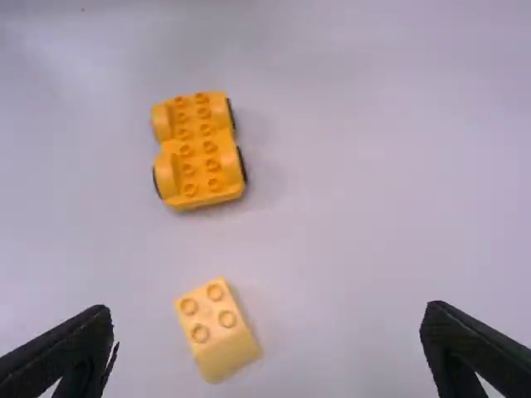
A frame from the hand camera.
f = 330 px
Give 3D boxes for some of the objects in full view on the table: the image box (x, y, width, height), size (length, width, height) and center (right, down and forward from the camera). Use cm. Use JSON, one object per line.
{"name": "yellow toy brick", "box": [174, 278, 87, 106], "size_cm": [4.8, 3.3, 2.0], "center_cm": [-2.7, 7.5, 18.4]}
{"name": "yellow toy brick", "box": [151, 92, 95, 118], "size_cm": [9.2, 5.8, 3.2], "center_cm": [-4.9, -3.6, 23.8]}

